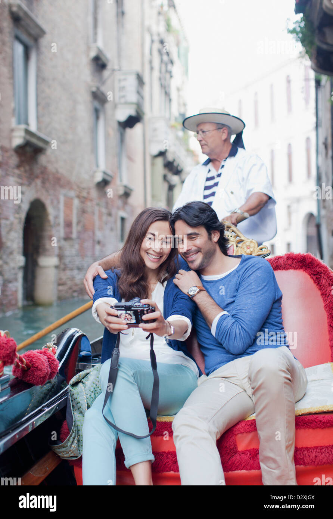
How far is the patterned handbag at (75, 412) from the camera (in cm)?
185.4
